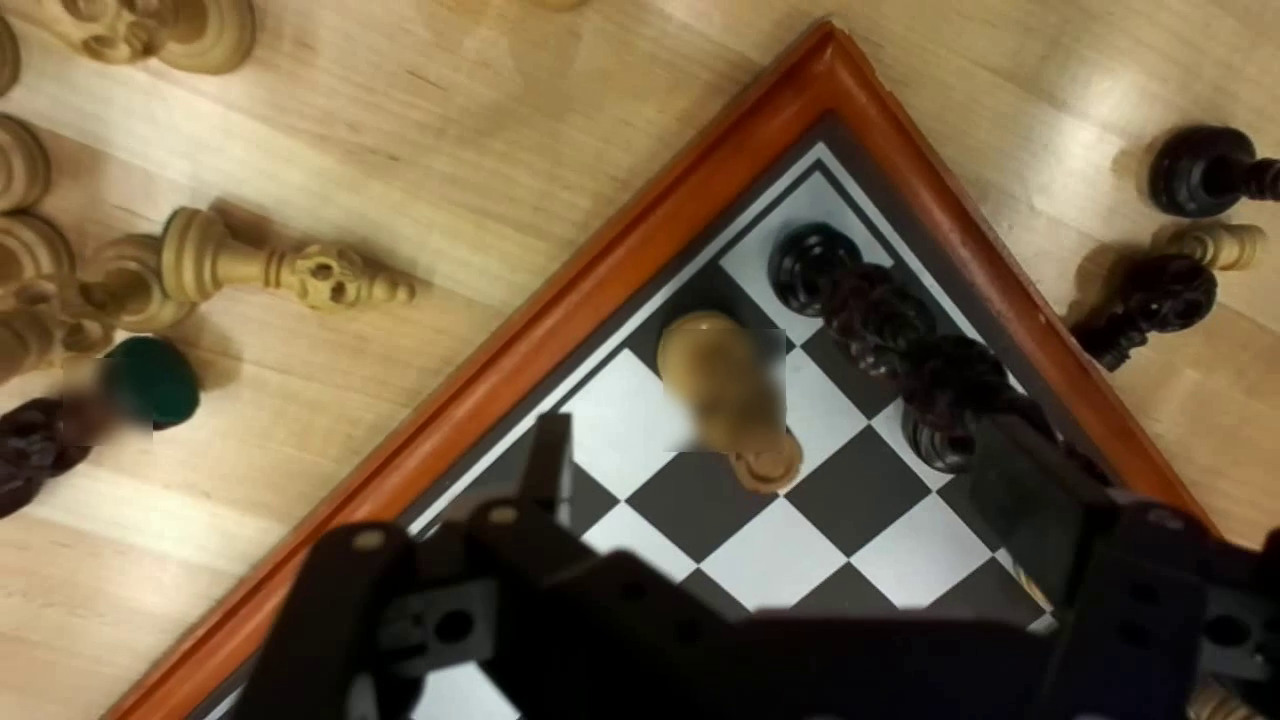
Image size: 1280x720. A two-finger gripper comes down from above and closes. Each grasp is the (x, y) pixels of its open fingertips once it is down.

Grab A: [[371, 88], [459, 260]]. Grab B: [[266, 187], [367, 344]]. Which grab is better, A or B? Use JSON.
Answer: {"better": "B", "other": "misses"}

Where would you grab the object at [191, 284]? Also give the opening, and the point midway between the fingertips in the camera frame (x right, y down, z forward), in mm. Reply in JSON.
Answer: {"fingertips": [[306, 200], [310, 330]], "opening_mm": 41, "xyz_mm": [-103, -29, 227]}

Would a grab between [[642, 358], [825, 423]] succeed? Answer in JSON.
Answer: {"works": true}

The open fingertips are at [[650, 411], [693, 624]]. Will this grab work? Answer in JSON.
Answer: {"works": false, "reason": "slips"}

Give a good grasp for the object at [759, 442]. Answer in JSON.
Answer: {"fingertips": [[653, 420], [797, 368]]}

